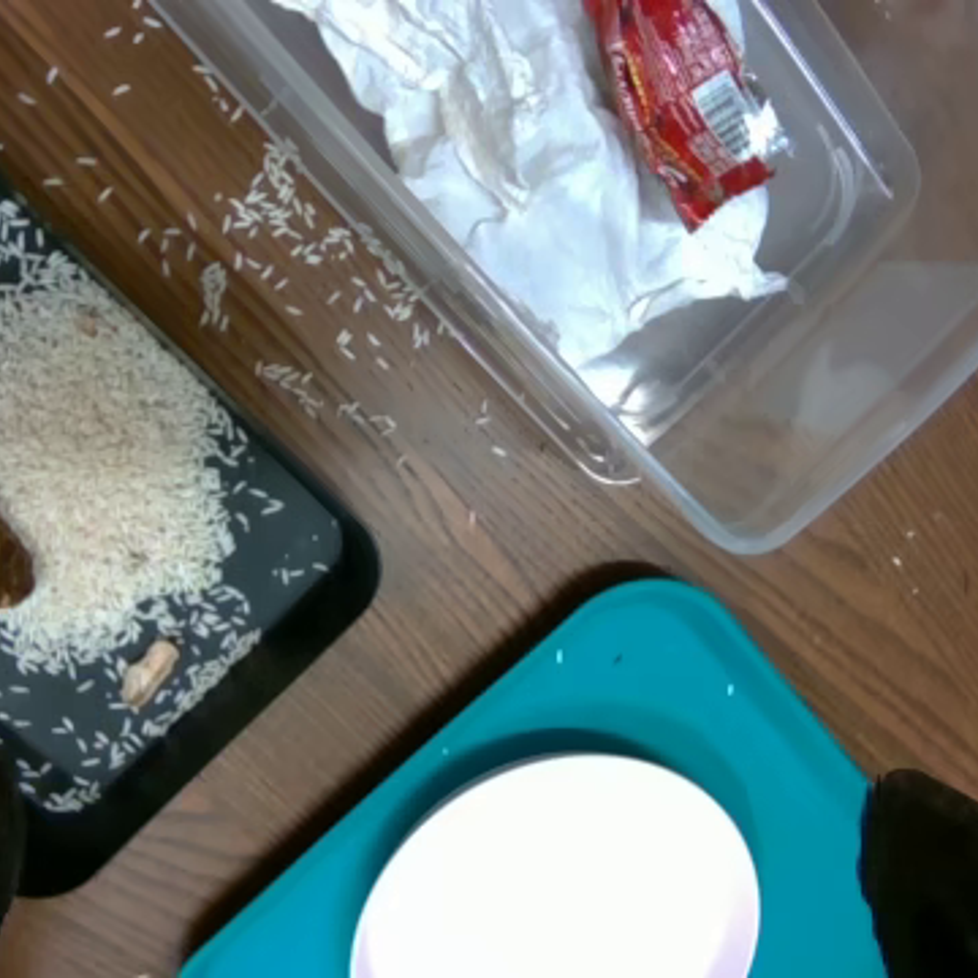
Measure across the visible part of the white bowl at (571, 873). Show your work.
Actual span: about 16.6 cm
Edge pixels: (389, 866), (753, 866)
Apparent span = 753 - 389 = 364 px
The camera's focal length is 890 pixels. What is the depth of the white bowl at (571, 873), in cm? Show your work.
Depth = focal length * actual span / apparent span = 890 * 16.6 / 364 = 40.6 cm
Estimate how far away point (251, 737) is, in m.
0.358
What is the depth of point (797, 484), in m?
0.270
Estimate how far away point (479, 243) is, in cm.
31.3
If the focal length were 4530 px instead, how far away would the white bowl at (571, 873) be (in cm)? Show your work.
Depth = focal length * actual span / apparent span = 4530 * 16.6 / 364 = 206.6 cm
